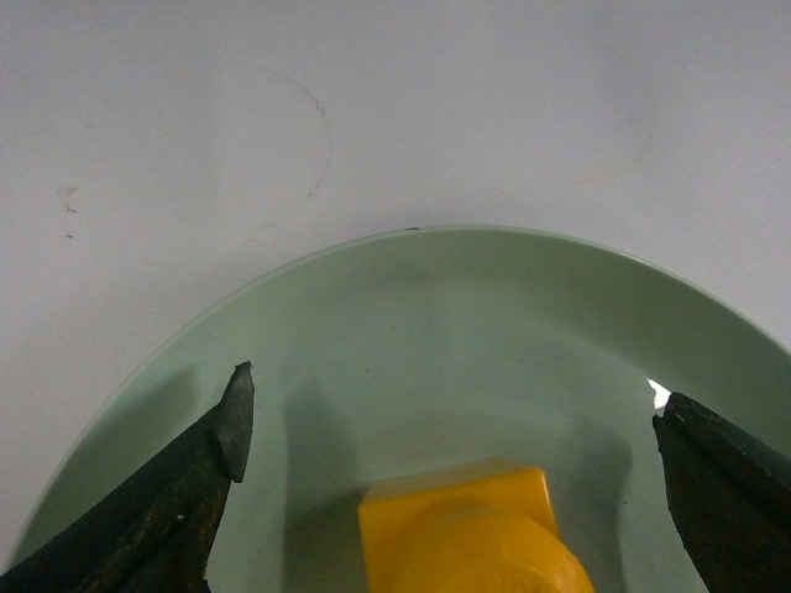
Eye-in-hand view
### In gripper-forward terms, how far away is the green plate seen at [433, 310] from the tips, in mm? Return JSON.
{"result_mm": 27}

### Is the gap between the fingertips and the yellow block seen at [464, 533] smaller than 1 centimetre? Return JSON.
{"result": false}

